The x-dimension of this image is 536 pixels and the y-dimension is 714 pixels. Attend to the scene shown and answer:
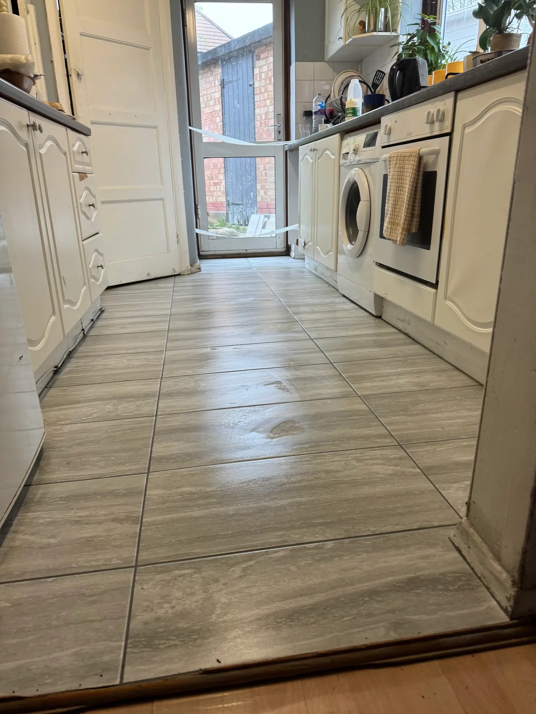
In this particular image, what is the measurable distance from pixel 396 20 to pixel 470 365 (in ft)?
8.75

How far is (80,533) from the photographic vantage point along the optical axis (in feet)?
3.32

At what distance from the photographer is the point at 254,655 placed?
0.74 m

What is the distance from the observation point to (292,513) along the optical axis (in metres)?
1.05

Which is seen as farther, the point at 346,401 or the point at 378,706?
the point at 346,401

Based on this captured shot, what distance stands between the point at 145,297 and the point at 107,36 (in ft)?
5.48

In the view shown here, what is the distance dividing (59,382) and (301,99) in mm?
3327

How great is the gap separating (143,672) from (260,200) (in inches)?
168

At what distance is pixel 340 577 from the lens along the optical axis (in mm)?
879

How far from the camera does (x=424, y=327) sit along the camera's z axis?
6.73 feet

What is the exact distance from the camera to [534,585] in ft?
2.55

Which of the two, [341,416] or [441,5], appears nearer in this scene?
[341,416]

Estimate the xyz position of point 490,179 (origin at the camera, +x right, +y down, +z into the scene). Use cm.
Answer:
(66, -53, 145)

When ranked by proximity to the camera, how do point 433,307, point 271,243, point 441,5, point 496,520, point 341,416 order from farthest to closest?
point 271,243
point 441,5
point 433,307
point 341,416
point 496,520

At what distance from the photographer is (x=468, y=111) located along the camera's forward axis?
1.54 meters

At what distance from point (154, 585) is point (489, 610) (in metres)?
0.58

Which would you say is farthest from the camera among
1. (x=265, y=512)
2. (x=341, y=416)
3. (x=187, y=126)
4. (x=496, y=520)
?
(x=187, y=126)

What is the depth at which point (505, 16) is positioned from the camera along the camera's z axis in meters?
1.77

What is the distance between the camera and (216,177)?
4426 mm

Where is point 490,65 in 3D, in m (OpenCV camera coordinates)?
(0.64, -0.84, 1.39)

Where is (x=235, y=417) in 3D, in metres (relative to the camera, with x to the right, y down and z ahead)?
(-0.10, 0.18, 1.49)

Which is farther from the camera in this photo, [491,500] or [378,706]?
[491,500]

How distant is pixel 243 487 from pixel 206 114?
3.96m
